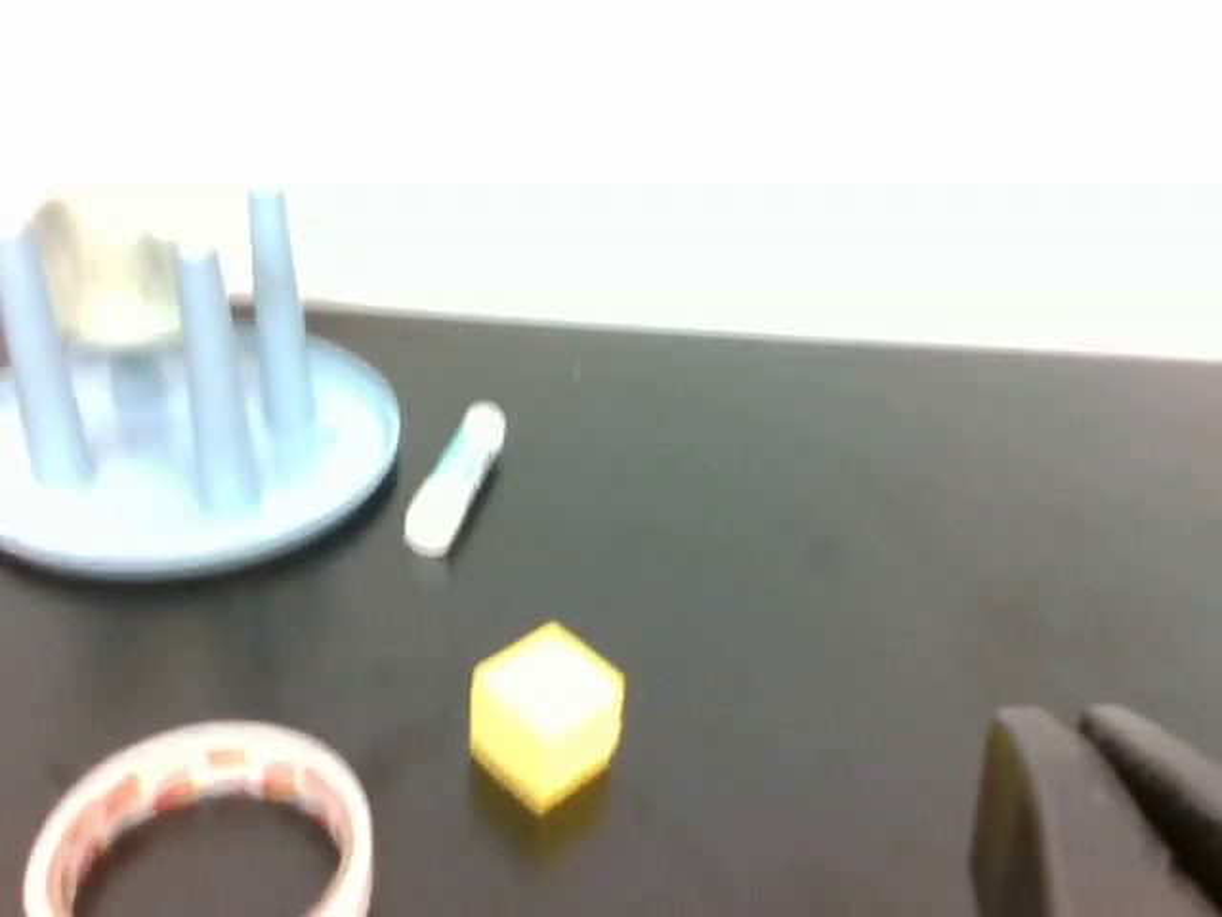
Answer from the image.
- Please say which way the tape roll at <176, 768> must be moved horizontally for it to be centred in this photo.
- Right
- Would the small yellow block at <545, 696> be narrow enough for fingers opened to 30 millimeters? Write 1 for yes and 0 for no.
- 0
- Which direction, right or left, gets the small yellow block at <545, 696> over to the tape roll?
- Left
